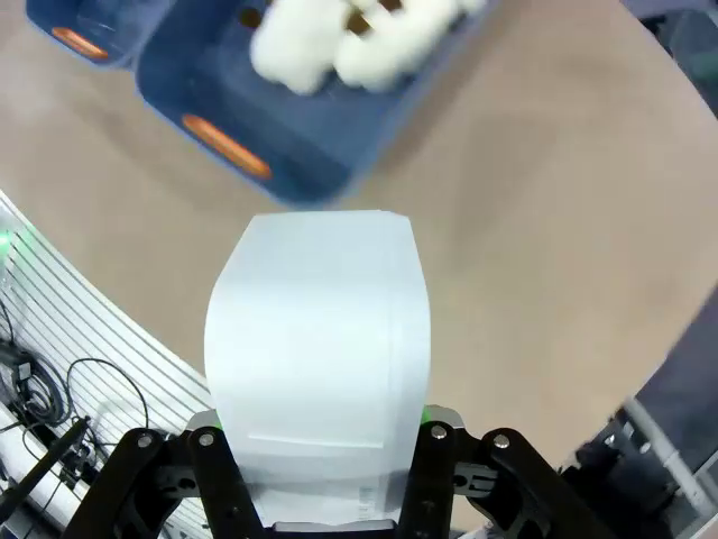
Q: point (340, 350) or point (682, 216) nearer to camera
A: Of point (340, 350) and point (682, 216), the camera is closer to point (340, 350).
Q: Which is closer to the camera if you compare point (301, 402) and point (431, 233)?
A: Depth-wise, of point (301, 402) and point (431, 233), the nearer is point (301, 402).
Q: At what distance from the camera does point (535, 182) appear? Give it in inches.
A: Relative to the camera, point (535, 182) sits at a depth of 13.5 inches.
Q: Depth of point (537, 87) from the viewer? Give it in inches.
A: The camera sees point (537, 87) at a depth of 12.6 inches.
